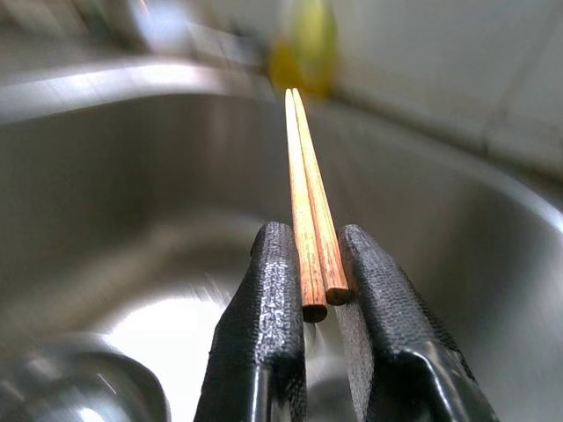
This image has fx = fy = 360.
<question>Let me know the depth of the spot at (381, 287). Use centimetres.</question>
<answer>7.0 cm</answer>
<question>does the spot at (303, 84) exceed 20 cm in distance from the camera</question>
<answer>yes</answer>
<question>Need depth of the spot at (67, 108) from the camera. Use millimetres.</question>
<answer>297 mm</answer>
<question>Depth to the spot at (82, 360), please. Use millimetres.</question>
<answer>306 mm</answer>
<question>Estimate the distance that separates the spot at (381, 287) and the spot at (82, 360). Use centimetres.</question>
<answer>32.6 cm</answer>
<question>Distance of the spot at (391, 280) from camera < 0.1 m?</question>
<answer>yes</answer>
